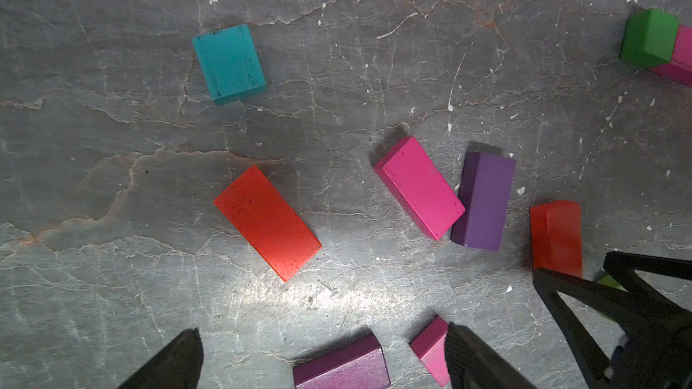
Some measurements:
### How far ahead of the fingertips is the red rectangle @ (251, 203), measured along the gripper's pointing direction?
(a) 6.9 cm
(b) 25.4 cm
(c) 13.3 cm
(d) 48.5 cm
a

### In the wrist cam, what up/down offset separates the end effector's pointing axis from the pink rectangle @ (410, 175)?
(a) down: 2.2 cm
(b) up: 2.2 cm
b

### vertical offset, wrist-cam image, gripper line to the green square block @ (227, 56)
(a) up: 8.5 cm
(b) down: 8.5 cm
a

### How much should the claw move across and up or down to aim at the red rectangle @ (251, 203)?
(a) left: 4.0 cm, up: 1.6 cm
(b) right: 4.0 cm, up: 1.6 cm
a

### For alignment with the green square block @ (227, 56), what lateral step should the arm take?
(a) left: 5.0 cm
(b) right: 5.0 cm
a

### What lateral correction lines the TCP up with the pink rectangle @ (410, 175)?
(a) right: 5.3 cm
(b) left: 5.3 cm
a

### What's the camera's distance to the green square block @ (227, 56)?
(a) 14.0 cm
(b) 7.3 cm
(c) 27.2 cm
a

